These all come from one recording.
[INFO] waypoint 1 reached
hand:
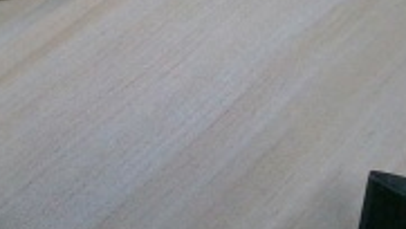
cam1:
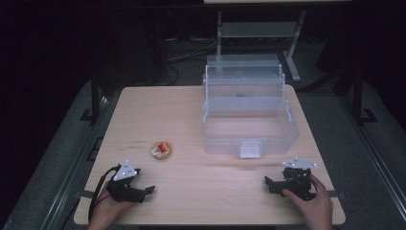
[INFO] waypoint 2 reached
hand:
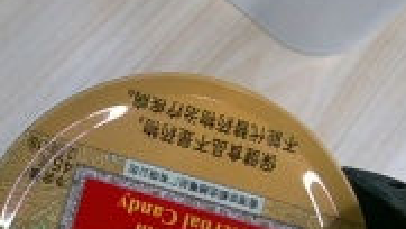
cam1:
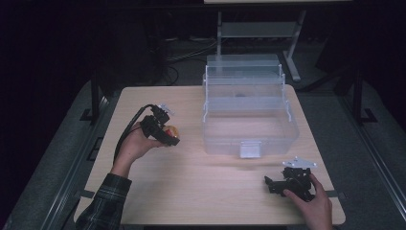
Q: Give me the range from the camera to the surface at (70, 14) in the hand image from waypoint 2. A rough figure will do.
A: The camera sees the surface at (70, 14) in the hand image from waypoint 2 at a depth of 210 millimeters.
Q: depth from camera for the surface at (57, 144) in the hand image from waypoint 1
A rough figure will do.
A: Relative to the camera, the surface at (57, 144) in the hand image from waypoint 1 sits at a depth of 113 millimeters.
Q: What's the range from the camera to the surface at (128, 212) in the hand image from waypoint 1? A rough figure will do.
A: Along the camera's viewing axis, the surface at (128, 212) in the hand image from waypoint 1 is 106 millimeters out.
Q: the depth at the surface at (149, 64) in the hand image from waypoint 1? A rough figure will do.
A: The surface at (149, 64) in the hand image from waypoint 1 is at a depth of 130 millimeters.
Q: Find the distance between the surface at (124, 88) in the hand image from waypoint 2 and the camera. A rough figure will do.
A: The surface at (124, 88) in the hand image from waypoint 2 sits 83 millimeters from the camera.
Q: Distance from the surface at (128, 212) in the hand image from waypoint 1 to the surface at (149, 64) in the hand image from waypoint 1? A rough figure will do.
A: Going straight from the surface at (149, 64) in the hand image from waypoint 1 to the surface at (128, 212) in the hand image from waypoint 1 covers 42 millimeters.
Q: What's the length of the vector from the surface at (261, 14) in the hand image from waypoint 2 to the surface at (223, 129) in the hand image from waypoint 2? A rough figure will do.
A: Going straight from the surface at (261, 14) in the hand image from waypoint 2 to the surface at (223, 129) in the hand image from waypoint 2 covers 146 millimeters.
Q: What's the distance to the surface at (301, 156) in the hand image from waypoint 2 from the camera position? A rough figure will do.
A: Relative to the camera, the surface at (301, 156) in the hand image from waypoint 2 sits at a depth of 85 millimeters.
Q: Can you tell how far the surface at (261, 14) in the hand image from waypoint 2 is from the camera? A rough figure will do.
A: From where the picture was taken, the surface at (261, 14) in the hand image from waypoint 2 is about 221 millimeters away.
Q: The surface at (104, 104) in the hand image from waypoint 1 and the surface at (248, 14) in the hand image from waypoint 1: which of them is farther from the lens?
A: In terms of distance to the camera, between the surface at (104, 104) in the hand image from waypoint 1 and the surface at (248, 14) in the hand image from waypoint 1 the larger belongs to the surface at (248, 14) in the hand image from waypoint 1.
